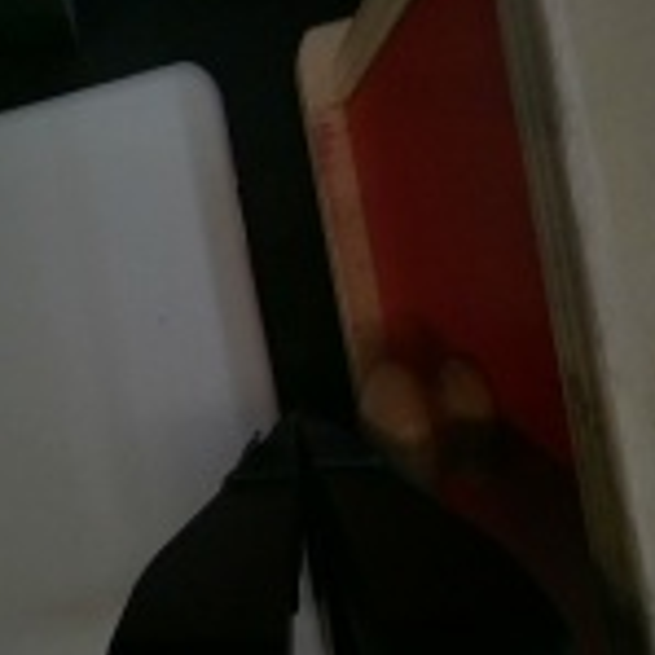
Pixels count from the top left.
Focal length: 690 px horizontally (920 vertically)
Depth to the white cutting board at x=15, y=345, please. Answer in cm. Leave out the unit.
16.6
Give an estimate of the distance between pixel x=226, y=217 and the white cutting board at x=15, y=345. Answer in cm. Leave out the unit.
5.9
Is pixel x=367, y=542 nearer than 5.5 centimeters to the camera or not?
nope
